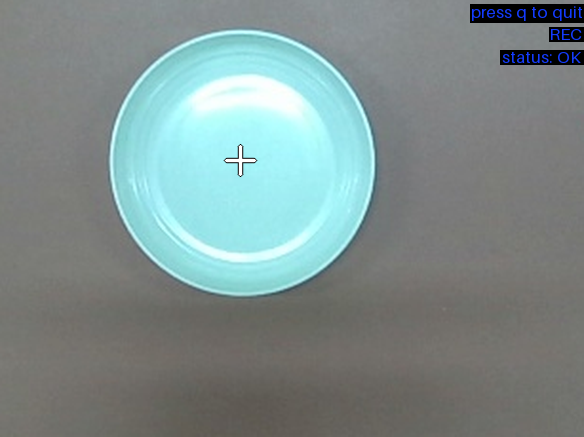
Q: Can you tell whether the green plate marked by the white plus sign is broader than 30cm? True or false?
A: False
